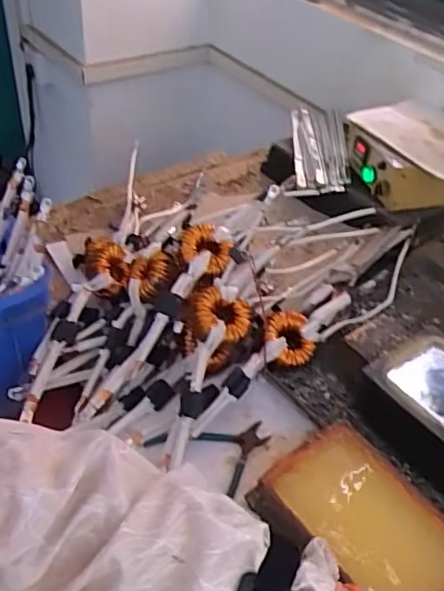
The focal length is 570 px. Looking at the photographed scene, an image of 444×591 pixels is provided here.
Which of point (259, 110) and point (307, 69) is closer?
point (307, 69)

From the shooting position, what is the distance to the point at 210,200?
1.123 metres

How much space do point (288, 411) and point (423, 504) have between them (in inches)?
7.74

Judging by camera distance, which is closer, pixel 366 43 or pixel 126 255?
pixel 126 255

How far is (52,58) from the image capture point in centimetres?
156.1

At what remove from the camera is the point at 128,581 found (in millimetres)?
321

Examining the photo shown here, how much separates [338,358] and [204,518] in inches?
21.63

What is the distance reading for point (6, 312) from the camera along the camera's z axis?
683 millimetres

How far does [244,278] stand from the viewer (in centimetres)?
75.8

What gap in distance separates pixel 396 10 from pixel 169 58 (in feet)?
1.892

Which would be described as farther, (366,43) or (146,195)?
(366,43)

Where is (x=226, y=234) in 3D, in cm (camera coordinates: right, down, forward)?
(0.7, -8.4, 78.8)

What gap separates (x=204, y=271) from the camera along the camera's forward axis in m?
0.757

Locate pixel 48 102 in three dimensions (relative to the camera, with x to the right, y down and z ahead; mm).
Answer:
(-510, -568, 1704)

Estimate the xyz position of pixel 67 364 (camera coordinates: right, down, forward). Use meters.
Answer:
(-0.206, 0.092, 0.765)

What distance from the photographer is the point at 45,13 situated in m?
1.540

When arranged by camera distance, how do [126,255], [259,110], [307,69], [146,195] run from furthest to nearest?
[259,110] > [307,69] > [146,195] > [126,255]

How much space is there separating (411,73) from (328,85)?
24.9 centimetres

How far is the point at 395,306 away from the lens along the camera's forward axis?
89.4cm

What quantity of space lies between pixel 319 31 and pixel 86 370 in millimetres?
960

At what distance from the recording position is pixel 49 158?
74.41 inches

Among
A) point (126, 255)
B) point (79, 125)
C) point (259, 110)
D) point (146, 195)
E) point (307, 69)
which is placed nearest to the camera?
point (126, 255)

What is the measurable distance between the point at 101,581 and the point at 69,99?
1.549 metres
